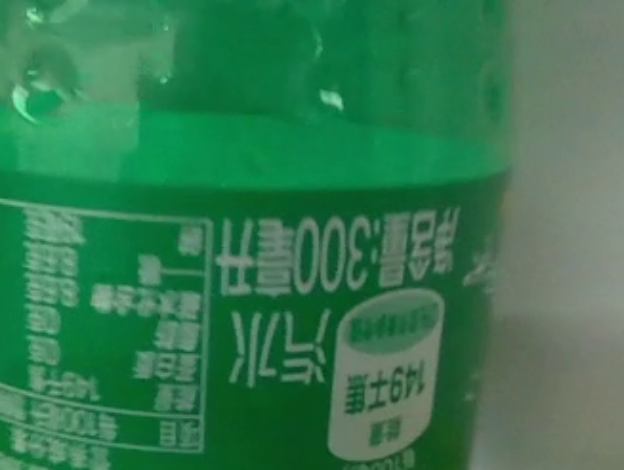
What's the z-distance of the green bottle at 207,272 from the camera? In cm, please. Answer in a sentence. Measured from the camera, the green bottle at 207,272 is 5.9 cm away.
how far the green bottle at 207,272 from the spot at pixel 218,16
In cm, please. Answer in a sentence. The estimated distance from the spot at pixel 218,16 to the green bottle at 207,272 is 2.1 cm.
What is the depth value of the spot at pixel 292,117? In cm, please. Answer in a sentence. In this image, the depth of the spot at pixel 292,117 is roughly 6.2 cm.
dist the spot at pixel 292,117 to the spot at pixel 567,350? In cm, please. Reply in plain English. Straight-line distance, the spot at pixel 292,117 to the spot at pixel 567,350: 6.0 cm.
How far into the scene is the spot at pixel 329,268, counting from the camera? In cm, please. Answer in a sentence. The distance from the camera to the spot at pixel 329,268 comes out to 6.2 cm.
